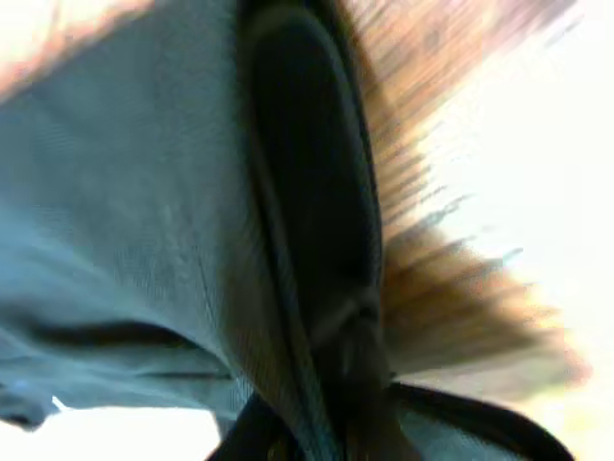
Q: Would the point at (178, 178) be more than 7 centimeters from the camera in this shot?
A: yes
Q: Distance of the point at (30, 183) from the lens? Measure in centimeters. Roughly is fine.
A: 14
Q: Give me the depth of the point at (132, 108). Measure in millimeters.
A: 107
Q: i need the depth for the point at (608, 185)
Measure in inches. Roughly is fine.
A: 3
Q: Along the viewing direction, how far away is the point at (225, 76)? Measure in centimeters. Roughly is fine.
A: 9
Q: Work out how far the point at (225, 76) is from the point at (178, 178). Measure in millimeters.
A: 36
